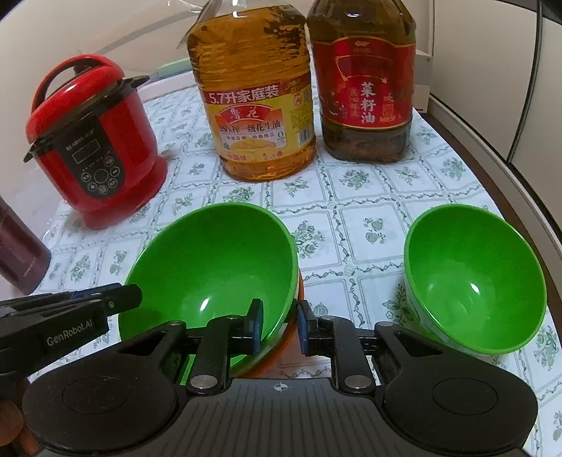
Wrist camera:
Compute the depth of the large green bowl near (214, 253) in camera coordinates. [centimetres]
21.4 centimeters
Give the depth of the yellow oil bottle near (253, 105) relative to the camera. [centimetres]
30.9 centimeters
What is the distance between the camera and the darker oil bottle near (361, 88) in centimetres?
29.5 centimeters
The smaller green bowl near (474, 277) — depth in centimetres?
22.2 centimeters
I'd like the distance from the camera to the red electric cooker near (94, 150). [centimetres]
29.4 centimeters
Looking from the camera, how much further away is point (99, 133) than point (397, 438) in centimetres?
24.8 centimeters
